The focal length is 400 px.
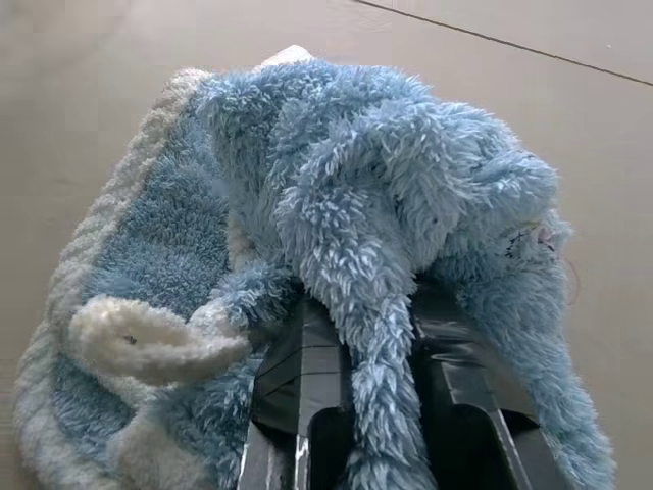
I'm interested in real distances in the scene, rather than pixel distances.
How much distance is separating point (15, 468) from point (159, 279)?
0.155ft

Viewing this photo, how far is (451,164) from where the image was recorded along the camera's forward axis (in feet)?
0.236

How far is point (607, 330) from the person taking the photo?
4.65 inches

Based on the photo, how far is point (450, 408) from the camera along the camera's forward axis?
0.056 m

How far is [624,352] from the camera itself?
0.378 feet

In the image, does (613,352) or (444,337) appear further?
(613,352)

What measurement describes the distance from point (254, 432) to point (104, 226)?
0.065 m

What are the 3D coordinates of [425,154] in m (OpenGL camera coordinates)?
(0.018, 0.016, -0.071)

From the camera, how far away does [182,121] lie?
11.1cm

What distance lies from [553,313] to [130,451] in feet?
0.286

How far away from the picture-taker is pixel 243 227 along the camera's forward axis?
0.307ft

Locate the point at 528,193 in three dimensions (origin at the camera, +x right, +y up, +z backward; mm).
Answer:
(37, 9, -72)

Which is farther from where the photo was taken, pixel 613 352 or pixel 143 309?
pixel 613 352

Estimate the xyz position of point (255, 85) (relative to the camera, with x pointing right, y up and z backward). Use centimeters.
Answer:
(-1.3, 3.3, -8.2)

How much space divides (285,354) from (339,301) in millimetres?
12

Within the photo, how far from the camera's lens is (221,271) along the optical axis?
9.4 centimetres

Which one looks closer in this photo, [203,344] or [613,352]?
[203,344]

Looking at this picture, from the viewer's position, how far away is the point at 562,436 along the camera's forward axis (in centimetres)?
7.6

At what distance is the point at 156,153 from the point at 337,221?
0.064m

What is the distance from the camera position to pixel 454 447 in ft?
0.187

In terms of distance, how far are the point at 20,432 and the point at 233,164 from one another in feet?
0.230
